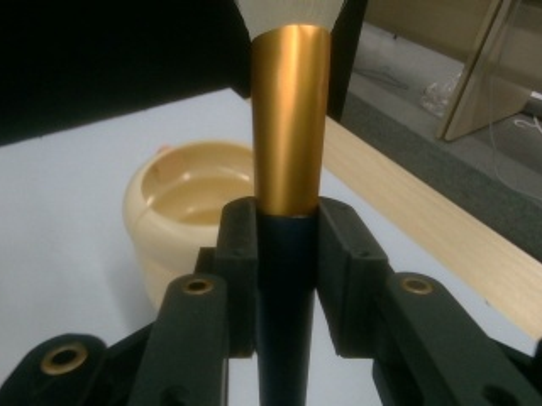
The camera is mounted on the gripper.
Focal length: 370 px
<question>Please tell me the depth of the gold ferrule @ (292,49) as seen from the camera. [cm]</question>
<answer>7.8 centimeters</answer>
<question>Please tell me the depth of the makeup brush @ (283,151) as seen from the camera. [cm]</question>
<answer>8.3 centimeters</answer>
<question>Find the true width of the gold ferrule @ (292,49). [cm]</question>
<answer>1.7 centimeters</answer>
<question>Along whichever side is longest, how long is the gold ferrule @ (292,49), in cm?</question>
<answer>4.2 centimeters</answer>
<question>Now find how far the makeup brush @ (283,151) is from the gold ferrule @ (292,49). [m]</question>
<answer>0.022 meters</answer>
